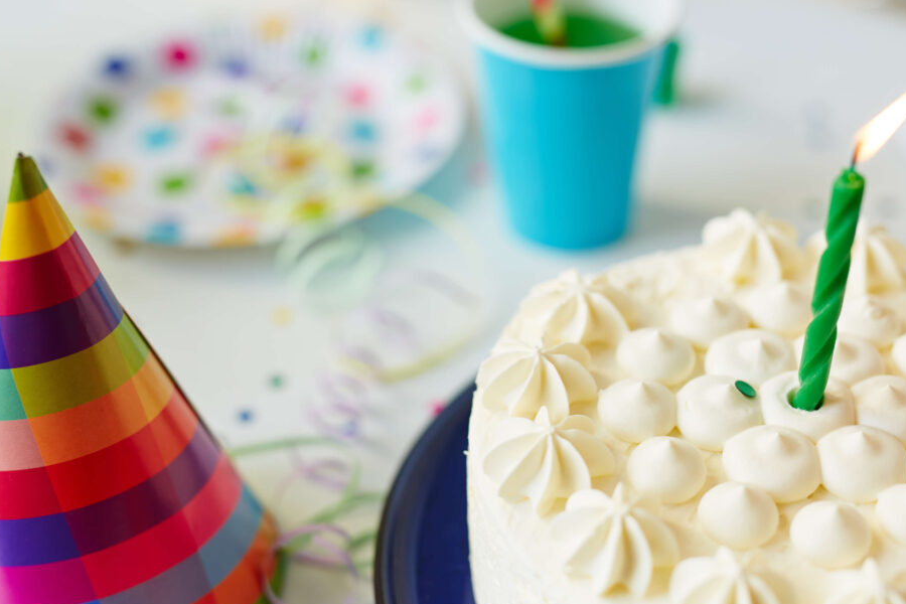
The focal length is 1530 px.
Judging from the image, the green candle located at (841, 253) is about 0.07 meters long.
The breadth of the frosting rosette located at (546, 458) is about 0.03 meters.
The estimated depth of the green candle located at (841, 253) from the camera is 0.33 meters.
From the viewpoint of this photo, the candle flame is 0.33 meters away.
